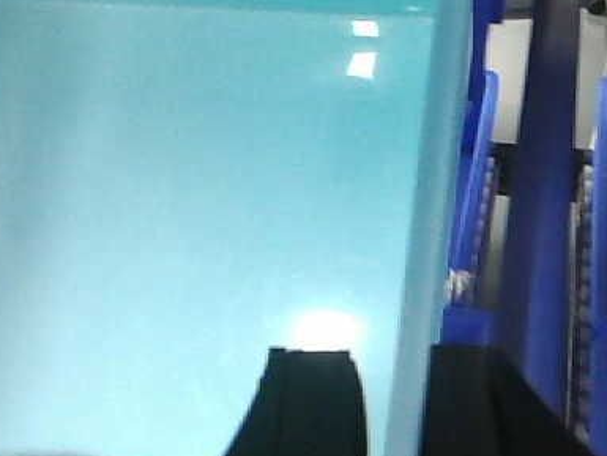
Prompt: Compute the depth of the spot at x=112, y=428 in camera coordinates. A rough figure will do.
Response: 245mm

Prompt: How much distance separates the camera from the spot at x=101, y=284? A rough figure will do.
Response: 231mm

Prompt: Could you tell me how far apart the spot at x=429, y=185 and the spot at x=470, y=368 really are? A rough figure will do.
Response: 55mm

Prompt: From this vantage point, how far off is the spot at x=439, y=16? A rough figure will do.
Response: 153mm

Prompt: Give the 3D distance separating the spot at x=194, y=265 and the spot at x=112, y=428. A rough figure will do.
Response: 59mm

